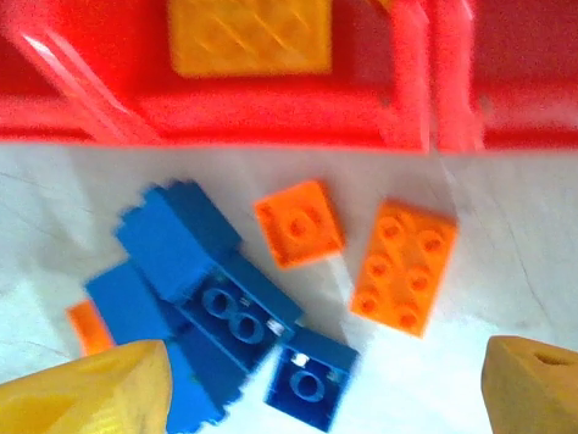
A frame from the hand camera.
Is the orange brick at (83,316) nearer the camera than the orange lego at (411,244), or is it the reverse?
orange lego
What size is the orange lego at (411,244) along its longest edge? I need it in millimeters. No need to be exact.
48
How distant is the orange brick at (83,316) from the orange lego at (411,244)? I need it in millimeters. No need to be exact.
173
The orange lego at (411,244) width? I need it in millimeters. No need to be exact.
30
